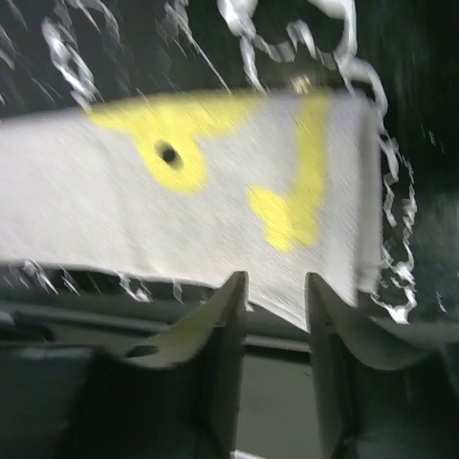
Relative to my fingers, the towel at 194,186 is on my left.
Only counting the approach direction, the towel at 194,186 is forward of the fingertip plane by 9 centimetres.
